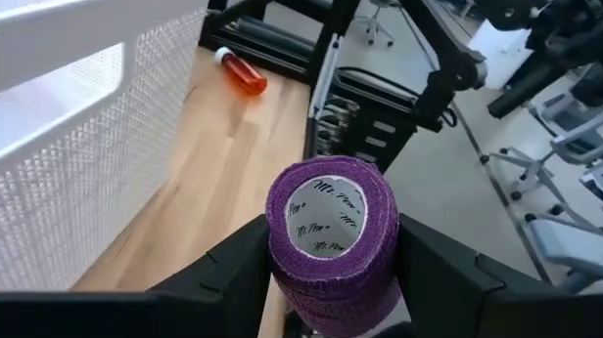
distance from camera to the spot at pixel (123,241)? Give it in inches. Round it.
~11 inches
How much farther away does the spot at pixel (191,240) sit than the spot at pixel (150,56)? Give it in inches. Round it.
~4 inches
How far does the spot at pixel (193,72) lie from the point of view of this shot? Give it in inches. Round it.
~20 inches
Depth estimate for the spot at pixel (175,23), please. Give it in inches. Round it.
~8 inches
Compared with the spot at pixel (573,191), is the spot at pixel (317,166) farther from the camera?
no
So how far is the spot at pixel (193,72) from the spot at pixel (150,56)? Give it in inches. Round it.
~13 inches
